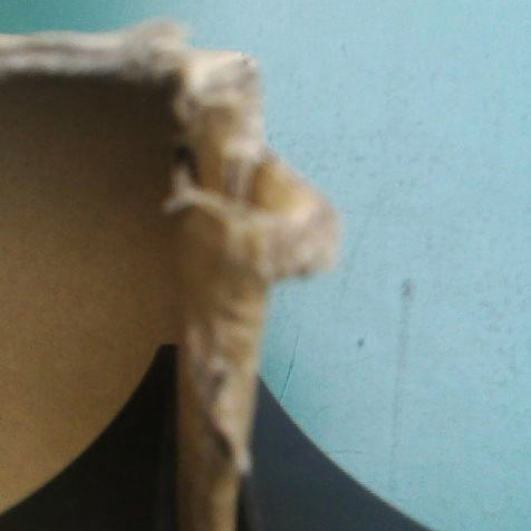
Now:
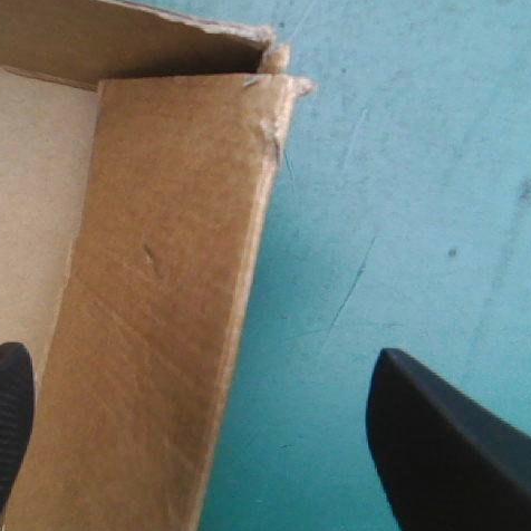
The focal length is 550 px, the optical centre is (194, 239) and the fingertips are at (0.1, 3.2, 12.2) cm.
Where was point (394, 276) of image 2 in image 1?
[316, 367]
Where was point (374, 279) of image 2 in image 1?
[303, 370]
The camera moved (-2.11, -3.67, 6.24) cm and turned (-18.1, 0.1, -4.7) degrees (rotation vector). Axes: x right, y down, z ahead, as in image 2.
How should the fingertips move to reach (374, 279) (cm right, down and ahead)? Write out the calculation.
Match in image 1: (303, 370)
Lens distortion: small
Without the rotation = (303, 370) rotated by (18.1, -0.1, 4.7) degrees = (295, 202)
Disparity in x = 295 − 374 = -79 px
Pixels from centre = 295 − 194 = 101 px
Depth = (focal length × move right − pixels from centre × move ahead) ÷ disparity = (550 × (-2.11) − 101 × 6.24) ÷ (-79) = (-1160.5 − 630.24) ÷ (-79) = -1790.74 ÷ (-79) = 22.7 cm
Right of the camera = (x − centre x) × depth ÷ focal length = (374 − 194) × 22.7 ÷ 550 = 7.4 cm
Down from the camera = (y − centre y) × depth ÷ focal length = (279 − 239) × 22.7 ÷ 550 = 1.7 cm
From the fingertips = (right, down, depth) − fingertips = (7.4, 1.7, 22.7) − (0.1, 3.2, 12.2) = (7.3, -1.5, 10.5) cm
Between the fingers? no
